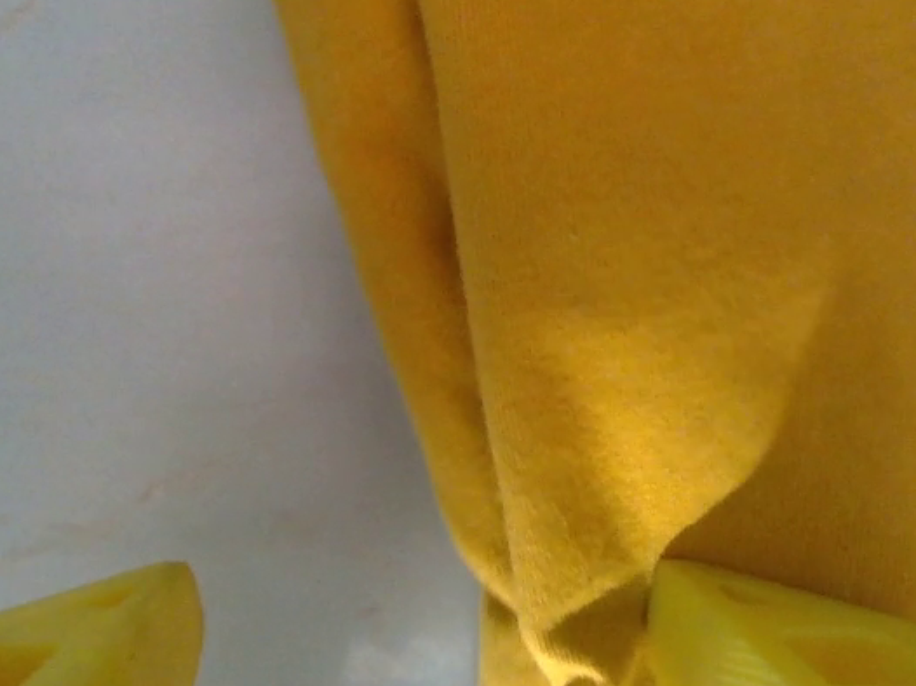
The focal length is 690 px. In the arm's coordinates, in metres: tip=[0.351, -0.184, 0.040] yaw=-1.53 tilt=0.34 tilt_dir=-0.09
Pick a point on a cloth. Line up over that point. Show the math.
Cloth: at (645, 164)
Going straight down, the gripper lands at: (417, 541)
Error right in the picture: about 0.027 m
Error up in the picture: about 0.057 m
Picture right, in the arm's axes = (cos(yaw), sin(yaw)) = (cos(-1.53), sin(-1.53)) = (0.041, -0.999)
Picture up, in the arm's axes = (-sin(yaw), cos(yaw)) = (0.999, 0.041)
Move = error right * picture right + error up * picture up = 0.027 * (0.041, -0.999) + 0.057 * (0.999, 0.041) = (0.058, -0.025) m
New position = tip + move = (0.351, -0.184) + (0.058, -0.025) = (0.409, -0.209) m
Length of the move = sqrt(0.058^2 + (-0.025)^2) = 0.063 m
Already lined up (within 0.02 m)? 0.063 >= 0.02, so no
